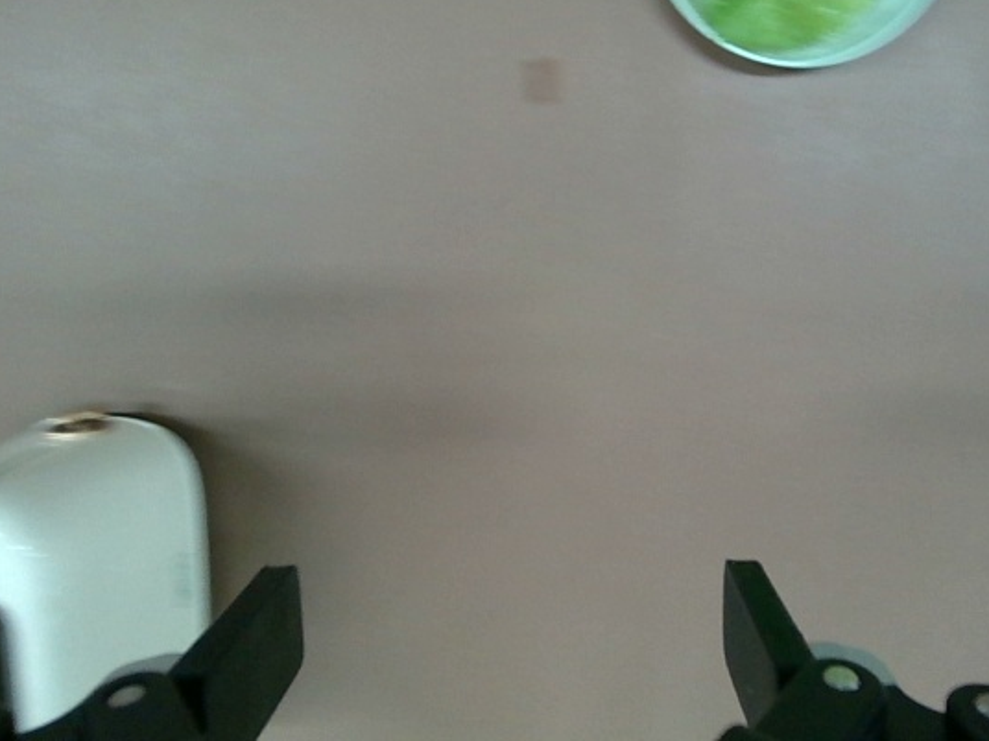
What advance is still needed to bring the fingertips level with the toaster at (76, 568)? Roughly 25.1 cm.
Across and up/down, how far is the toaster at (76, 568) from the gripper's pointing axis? Left 28.1 cm, down 11.8 cm.
